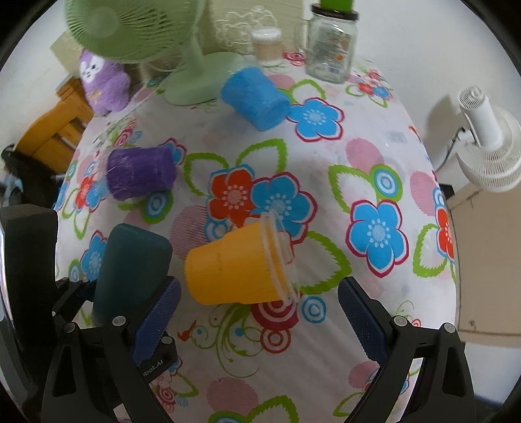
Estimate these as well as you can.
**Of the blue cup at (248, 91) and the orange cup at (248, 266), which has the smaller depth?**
The orange cup is nearer.

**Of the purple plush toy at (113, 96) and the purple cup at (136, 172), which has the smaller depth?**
The purple cup is nearer.

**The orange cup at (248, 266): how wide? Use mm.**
57 millimetres wide.

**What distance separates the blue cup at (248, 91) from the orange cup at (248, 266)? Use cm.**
The distance is about 19.7 centimetres.

